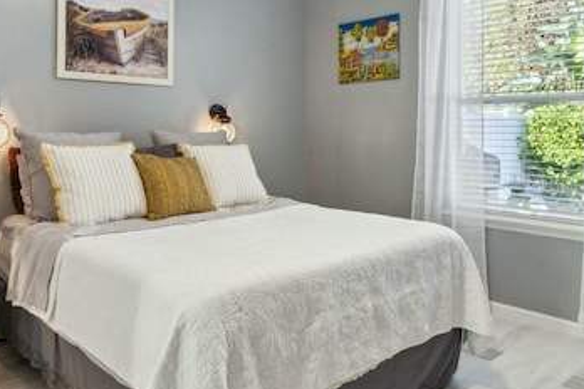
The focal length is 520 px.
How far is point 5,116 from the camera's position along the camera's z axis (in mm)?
2873

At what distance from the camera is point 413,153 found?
3.67 metres

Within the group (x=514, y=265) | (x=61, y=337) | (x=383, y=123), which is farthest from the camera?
(x=383, y=123)

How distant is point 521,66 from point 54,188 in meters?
2.67

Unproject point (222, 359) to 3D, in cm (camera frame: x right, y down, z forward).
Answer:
(-18, 43, 144)

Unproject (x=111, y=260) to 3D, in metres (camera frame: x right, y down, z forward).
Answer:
(-0.63, 0.22, 1.88)

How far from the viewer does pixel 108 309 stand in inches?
70.5

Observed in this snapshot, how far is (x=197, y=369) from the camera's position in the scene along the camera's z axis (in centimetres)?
141

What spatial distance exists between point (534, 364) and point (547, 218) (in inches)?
34.1

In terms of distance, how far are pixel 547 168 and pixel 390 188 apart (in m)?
1.12

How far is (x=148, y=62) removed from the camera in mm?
3381

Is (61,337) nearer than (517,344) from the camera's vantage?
Yes

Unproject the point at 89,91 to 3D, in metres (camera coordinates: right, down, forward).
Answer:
(-1.23, -0.64, 3.17)

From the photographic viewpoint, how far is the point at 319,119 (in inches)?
169

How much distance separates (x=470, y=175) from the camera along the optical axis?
3266 mm

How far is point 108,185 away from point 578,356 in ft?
8.21

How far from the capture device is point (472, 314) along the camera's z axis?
7.63ft

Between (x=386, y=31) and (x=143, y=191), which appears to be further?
(x=386, y=31)

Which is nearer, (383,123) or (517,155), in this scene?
(517,155)

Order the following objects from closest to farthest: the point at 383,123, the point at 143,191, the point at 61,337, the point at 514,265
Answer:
1. the point at 61,337
2. the point at 143,191
3. the point at 514,265
4. the point at 383,123

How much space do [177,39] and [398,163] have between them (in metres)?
1.78

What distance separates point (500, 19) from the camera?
312 centimetres

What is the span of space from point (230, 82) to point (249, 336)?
2.65m
